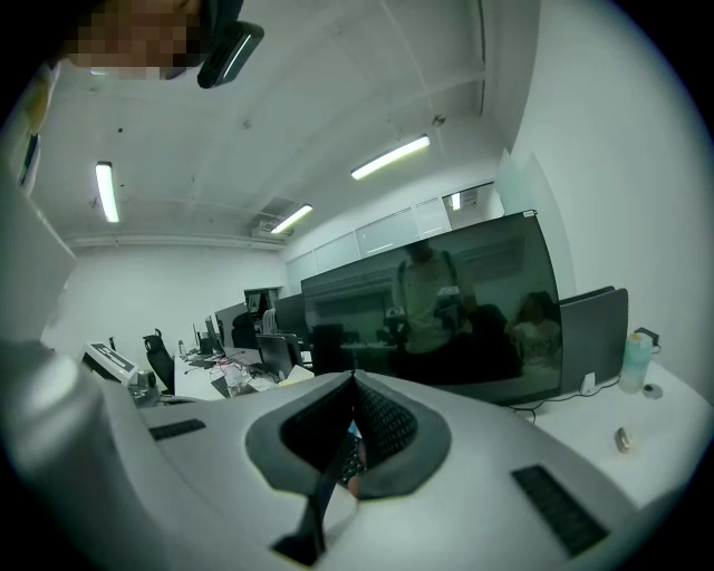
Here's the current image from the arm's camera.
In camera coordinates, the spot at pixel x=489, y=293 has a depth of 260 mm.
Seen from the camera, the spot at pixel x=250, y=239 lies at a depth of 3489 mm.
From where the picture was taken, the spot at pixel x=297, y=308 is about 1060 mm away.
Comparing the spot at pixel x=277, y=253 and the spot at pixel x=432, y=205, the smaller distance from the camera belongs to the spot at pixel x=432, y=205.
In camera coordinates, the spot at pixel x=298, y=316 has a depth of 1056 mm.
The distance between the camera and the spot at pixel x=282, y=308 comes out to 1152 mm.
